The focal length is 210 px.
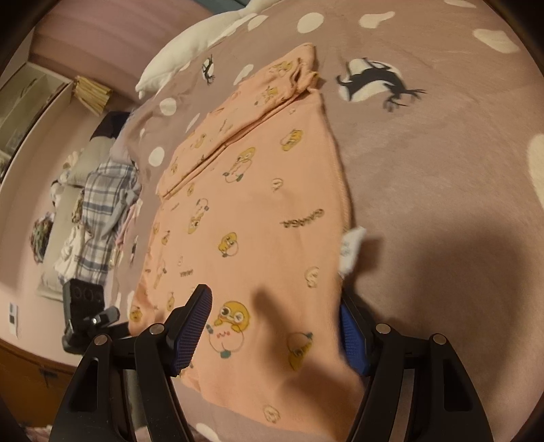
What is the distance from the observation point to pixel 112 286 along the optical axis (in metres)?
0.58

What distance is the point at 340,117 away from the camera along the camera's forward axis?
0.14m

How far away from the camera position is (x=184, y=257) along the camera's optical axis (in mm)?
230

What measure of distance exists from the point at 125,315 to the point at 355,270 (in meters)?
0.50

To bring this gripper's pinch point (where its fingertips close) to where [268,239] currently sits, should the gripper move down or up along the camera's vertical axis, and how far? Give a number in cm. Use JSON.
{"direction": "up", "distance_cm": 3.2}

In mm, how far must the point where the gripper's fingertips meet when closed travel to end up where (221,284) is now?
59

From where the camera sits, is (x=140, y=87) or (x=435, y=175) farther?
(x=140, y=87)

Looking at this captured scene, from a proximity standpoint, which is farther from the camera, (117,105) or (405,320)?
(117,105)

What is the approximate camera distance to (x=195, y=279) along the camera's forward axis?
0.20m

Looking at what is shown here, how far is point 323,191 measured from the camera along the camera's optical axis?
12.8cm

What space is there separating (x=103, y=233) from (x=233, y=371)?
753 mm

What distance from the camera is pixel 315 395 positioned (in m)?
0.09

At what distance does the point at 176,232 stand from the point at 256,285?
0.592ft

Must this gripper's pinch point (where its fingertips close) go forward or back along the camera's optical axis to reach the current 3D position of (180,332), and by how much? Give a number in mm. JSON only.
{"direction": "back", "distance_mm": 54}

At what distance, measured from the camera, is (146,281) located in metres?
0.31

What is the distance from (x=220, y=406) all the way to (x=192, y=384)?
3.7 cm

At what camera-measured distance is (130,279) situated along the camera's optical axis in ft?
1.34

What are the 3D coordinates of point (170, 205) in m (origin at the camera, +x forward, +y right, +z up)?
(0.337, -0.177, 0.050)

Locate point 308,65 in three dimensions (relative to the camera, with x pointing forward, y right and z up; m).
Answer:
(0.183, 0.043, 0.195)

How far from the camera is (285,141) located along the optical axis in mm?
173

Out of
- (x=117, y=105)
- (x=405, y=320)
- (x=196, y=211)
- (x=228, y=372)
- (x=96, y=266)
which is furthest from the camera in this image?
(x=117, y=105)

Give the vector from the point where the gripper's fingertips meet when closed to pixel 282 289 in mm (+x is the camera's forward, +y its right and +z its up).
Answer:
(0, 6, 1)

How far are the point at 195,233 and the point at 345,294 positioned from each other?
0.18 meters

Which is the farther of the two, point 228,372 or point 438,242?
point 228,372

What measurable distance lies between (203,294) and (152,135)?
72.1 centimetres

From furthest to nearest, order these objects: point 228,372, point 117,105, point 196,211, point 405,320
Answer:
1. point 117,105
2. point 196,211
3. point 228,372
4. point 405,320

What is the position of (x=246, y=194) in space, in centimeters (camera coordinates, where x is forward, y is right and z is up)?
(18.8, -2.3, 3.5)
